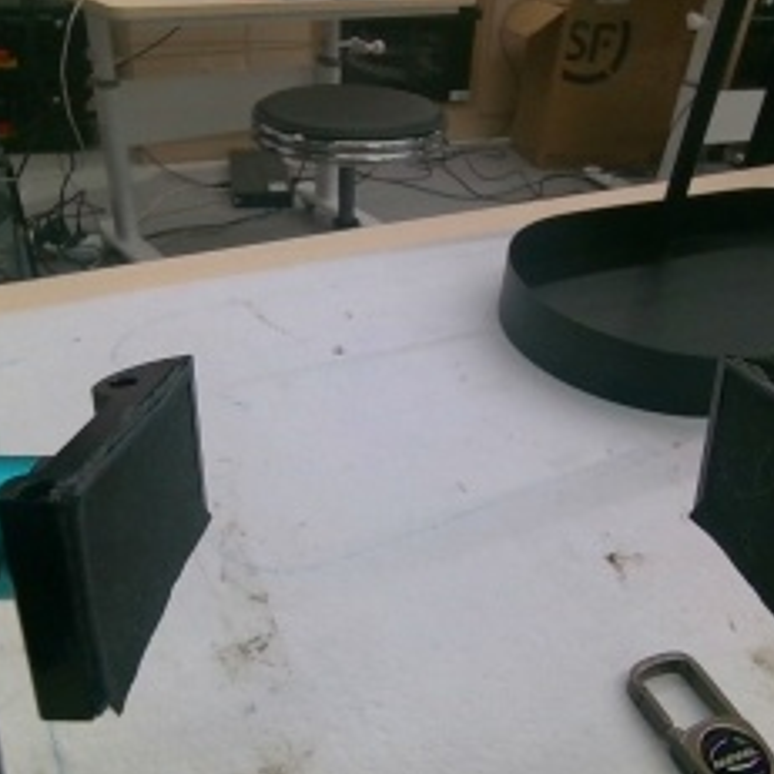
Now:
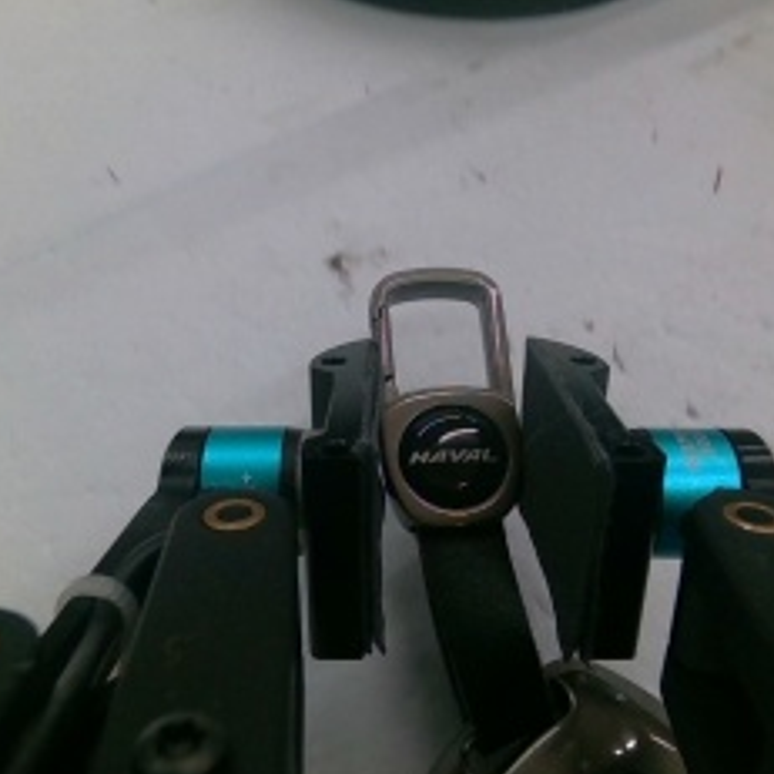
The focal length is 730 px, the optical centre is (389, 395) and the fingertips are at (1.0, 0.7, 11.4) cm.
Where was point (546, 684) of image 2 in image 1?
out of view
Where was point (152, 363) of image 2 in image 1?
[509, 605]
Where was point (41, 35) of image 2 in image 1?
[400, 393]
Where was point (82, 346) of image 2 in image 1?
[464, 589]
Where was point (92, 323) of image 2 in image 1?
[467, 575]
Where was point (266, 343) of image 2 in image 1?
[577, 603]
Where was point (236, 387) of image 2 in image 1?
[563, 627]
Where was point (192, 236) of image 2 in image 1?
[518, 530]
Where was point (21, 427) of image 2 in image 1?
[437, 632]
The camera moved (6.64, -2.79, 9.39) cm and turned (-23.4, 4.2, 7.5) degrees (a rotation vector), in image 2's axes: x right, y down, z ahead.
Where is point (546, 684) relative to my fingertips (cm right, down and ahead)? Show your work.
In image 1: out of view, so can't triangulate
Estimated depth ≈ 8.7 cm
Right of the camera = (x − centre x) × depth ÷ focal length = (546 − 389) × 8.7 ÷ 730 = 1.9 cm
Down from the camera = (y − centre y) × depth ÷ focal length = (684 − 395) × 8.7 ÷ 730 = 3.4 cm
From the fingertips = (right, down, depth) − fingertips = (1.9, 3.4, 8.7) − (1.0, 0.7, 11.4) = (0.9, 2.7, -2.7) cm
Between the fingers? maybe
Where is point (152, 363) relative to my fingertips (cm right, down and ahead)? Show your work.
In image 1: (509, 605)
Lens distortion: small
With the camera's turn undone = (509, 605) rotated by (23.4, -4.2, -7.5) degrees = (458, 288)
Parallax in x = 458 − 152 = 306 px
Pixels from centre = 458 − 389 = 69 px
Depth = (focal length × move right − pixels from centre × move ahead) ÷ parallax = (730 × 6.64 − 69 × 9.39) ÷ 306 = (4847.2 − 647.91) ÷ 306 = 4199.29 ÷ 306 = 13.7 cm
Right of the camera = (x − centre x) × depth ÷ focal length = (152 − 389) × 13.7 ÷ 730 = -4.4 cm
Down from the camera = (y − centre y) × depth ÷ focal length = (363 − 395) × 13.7 ÷ 730 = -0.6 cm
From the fingertips = (right, down, depth) − fingertips = (-4.4, -0.6, 13.7) − (1.0, 0.7, 11.4) = (-5.4, -1.3, 2.3) cm
Between the fingers? no
